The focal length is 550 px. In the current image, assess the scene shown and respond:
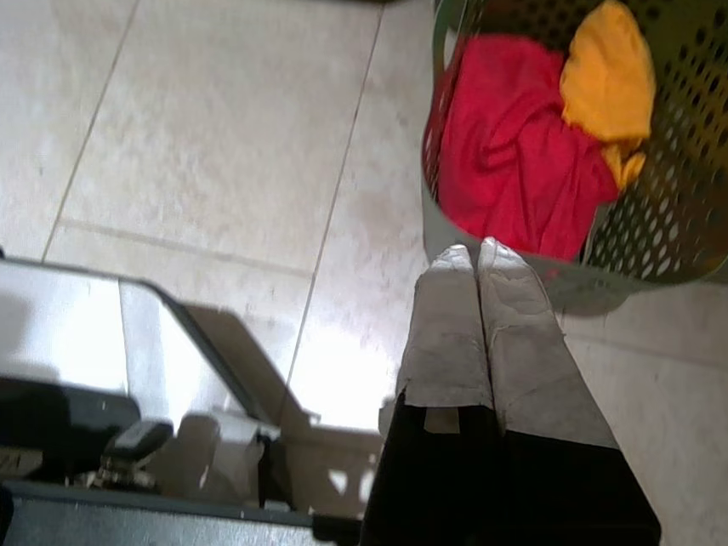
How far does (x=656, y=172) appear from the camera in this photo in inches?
23.13

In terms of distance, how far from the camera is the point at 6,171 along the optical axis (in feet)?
2.56

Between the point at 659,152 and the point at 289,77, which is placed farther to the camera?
the point at 289,77

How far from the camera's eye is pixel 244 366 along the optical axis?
727mm

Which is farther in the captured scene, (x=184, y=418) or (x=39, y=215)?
(x=39, y=215)

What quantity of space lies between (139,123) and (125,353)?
0.42 m

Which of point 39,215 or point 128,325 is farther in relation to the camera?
point 39,215

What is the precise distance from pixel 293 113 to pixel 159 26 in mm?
223

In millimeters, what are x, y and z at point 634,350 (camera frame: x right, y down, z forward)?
(373, 107, 718)

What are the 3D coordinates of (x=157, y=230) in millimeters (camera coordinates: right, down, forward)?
(-265, -54, 760)

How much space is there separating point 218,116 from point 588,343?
594 mm

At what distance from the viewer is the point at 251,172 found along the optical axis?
2.521 ft

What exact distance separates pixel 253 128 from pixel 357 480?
48.7 centimetres

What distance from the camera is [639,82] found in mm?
596

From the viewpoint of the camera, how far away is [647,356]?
2.343 ft

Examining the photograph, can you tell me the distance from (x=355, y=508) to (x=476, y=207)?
41.0cm

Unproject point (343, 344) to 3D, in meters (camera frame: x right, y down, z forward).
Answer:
(-0.024, 0.093, 0.728)

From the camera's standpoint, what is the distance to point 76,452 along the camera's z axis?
46.2 cm

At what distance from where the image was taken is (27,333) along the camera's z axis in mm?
476

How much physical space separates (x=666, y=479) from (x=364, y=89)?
672mm

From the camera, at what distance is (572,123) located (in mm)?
607
